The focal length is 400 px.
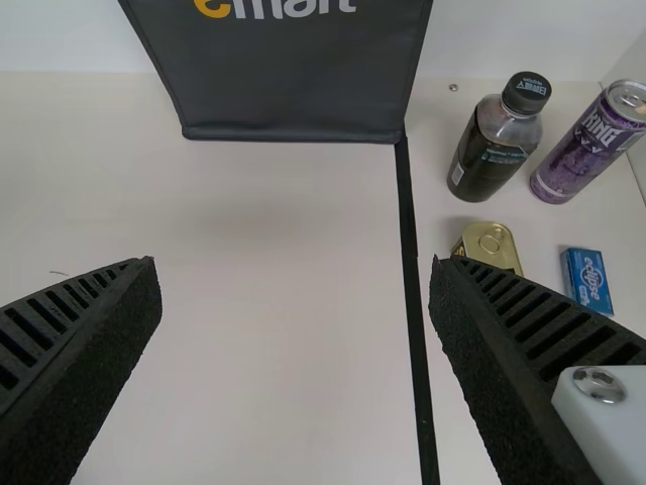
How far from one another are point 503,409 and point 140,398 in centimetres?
41.8

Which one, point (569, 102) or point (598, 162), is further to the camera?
point (569, 102)

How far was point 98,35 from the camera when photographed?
53.6 centimetres

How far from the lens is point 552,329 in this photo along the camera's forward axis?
0.08 metres

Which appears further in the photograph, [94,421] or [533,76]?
[533,76]

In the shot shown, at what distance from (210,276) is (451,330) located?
39.6 cm

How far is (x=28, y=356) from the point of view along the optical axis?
0.236ft

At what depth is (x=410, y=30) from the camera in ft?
1.28

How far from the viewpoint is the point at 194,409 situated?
1.309 feet

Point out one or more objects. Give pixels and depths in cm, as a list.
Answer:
- bottle (490, 152): 41.2 cm
- tin (489, 245): 43.0 cm

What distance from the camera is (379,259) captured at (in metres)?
0.47

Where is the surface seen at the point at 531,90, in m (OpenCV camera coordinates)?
(0.195, -0.143, 0.370)

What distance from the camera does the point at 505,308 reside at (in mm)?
88

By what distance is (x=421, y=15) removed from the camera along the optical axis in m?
0.37

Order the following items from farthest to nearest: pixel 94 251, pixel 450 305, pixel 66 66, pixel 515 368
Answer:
1. pixel 66 66
2. pixel 94 251
3. pixel 450 305
4. pixel 515 368

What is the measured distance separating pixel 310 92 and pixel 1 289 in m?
0.42

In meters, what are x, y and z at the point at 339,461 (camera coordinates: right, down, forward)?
(0.015, 0.212, 0.382)

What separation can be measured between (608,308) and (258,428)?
393mm
